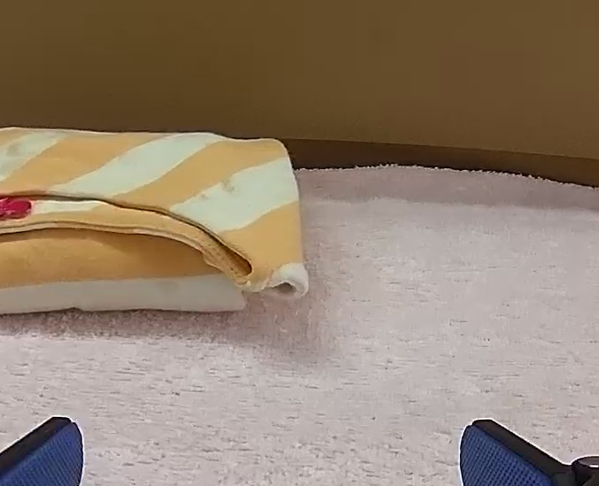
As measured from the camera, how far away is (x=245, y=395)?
0.23 meters

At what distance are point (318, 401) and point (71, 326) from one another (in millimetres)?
109

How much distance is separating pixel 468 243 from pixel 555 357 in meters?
0.08

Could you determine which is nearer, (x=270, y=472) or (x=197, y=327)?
(x=270, y=472)

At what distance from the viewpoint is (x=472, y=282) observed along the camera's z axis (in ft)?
0.91

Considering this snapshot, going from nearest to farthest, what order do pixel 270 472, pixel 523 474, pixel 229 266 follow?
1. pixel 523 474
2. pixel 270 472
3. pixel 229 266

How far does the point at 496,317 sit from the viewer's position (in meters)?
0.26

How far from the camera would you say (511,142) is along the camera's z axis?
0.35m

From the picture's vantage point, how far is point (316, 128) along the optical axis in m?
0.36

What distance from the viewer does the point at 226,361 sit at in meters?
0.24

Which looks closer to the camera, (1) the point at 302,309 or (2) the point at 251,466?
(2) the point at 251,466

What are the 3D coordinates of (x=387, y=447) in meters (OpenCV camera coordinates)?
(0.028, 0.065, 0.203)

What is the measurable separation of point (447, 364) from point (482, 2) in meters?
0.18

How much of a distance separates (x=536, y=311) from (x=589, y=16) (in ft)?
0.52

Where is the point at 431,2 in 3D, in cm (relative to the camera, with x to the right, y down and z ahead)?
(6.6, -12.0, 31.2)

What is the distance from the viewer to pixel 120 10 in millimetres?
330

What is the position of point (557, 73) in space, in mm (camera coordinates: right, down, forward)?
(136, -90, 324)

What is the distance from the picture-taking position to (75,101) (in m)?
0.36

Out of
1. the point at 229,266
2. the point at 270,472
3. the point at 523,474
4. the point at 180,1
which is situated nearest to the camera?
the point at 523,474

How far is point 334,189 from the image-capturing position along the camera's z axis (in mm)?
339

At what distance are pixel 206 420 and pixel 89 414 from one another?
0.137 feet

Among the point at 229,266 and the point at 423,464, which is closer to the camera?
the point at 423,464

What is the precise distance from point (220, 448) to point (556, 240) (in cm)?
19.0
